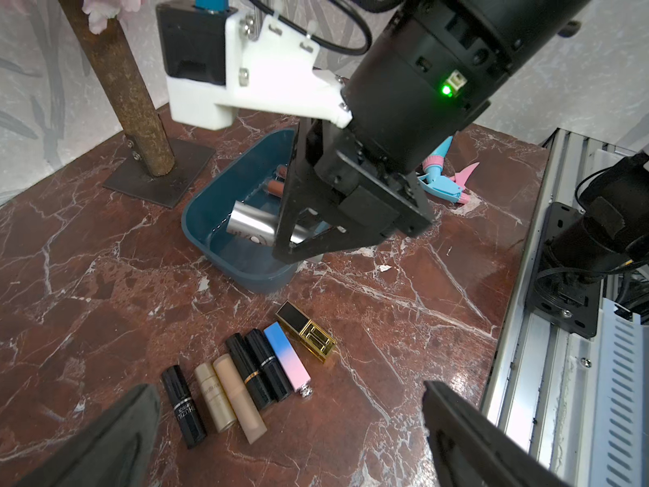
Question: Distance of the dark metal plate at (161, 190) from the gripper fingertips, in inches?
Answer: 17.3in

